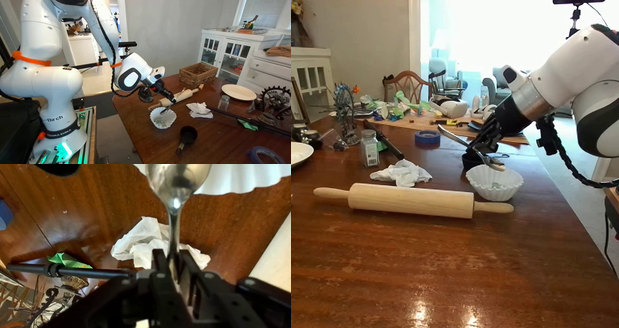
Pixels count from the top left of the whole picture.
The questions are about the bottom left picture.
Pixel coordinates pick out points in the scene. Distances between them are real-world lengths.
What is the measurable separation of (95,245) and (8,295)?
147.1cm

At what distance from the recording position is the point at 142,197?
30.4 centimetres

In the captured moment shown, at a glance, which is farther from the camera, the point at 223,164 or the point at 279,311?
the point at 223,164

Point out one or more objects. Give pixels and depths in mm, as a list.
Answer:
- shiny silver metal spoon (177,183): 139 mm

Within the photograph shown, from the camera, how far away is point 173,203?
5.73 inches

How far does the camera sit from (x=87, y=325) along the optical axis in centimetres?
9.0

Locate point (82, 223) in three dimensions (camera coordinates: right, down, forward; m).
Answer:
(-0.106, -0.038, 0.405)

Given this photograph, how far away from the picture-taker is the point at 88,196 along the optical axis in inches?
13.24

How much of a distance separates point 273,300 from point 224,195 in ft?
0.56

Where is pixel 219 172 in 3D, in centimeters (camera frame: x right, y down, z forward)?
(5.5, -5.5, 18.8)

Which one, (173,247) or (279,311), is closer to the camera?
(279,311)

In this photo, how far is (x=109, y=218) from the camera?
14.45 inches

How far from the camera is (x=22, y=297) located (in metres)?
1.57

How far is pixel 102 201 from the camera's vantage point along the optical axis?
337 millimetres

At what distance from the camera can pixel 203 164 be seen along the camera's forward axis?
0.14 meters

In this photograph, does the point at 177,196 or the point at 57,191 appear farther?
the point at 57,191

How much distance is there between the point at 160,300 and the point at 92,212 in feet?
0.96

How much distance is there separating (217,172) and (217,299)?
0.12 metres
